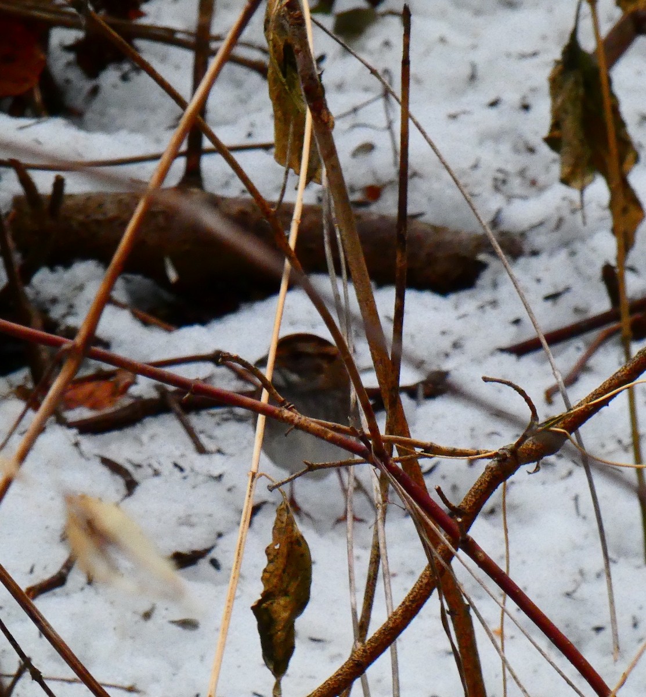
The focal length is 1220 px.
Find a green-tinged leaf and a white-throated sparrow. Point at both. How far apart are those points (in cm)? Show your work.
Green-tinged leaf: at (589, 132), depth ≈ 73.6 cm
White-throated sparrow: at (310, 398), depth ≈ 99.5 cm
Offset in the image plane ≈ 24.2 cm
Depth offset = 99.5 - 73.6 = 25.9 cm
Total distance = √(offset in the image plane² + depth offset²) = √(24.2² + 25.9²) = 35.4 cm
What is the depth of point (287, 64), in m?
0.564
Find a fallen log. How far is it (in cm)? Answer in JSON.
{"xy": [230, 269], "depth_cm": 100.9}
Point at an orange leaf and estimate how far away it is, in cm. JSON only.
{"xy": [97, 391], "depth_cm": 92.3}
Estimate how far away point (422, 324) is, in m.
0.977
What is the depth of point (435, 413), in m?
0.908
